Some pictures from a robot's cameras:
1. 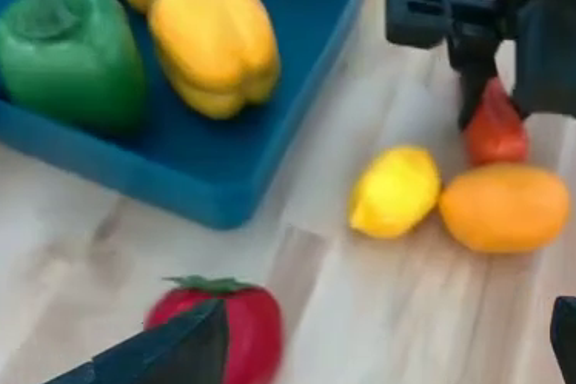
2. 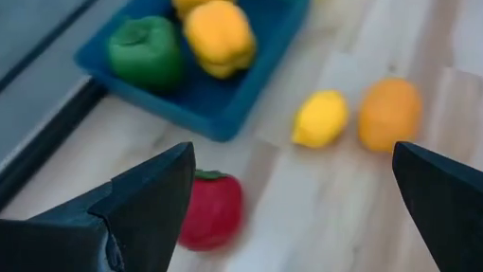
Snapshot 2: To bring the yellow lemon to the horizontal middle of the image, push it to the left.
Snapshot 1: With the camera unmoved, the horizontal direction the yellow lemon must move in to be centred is left.
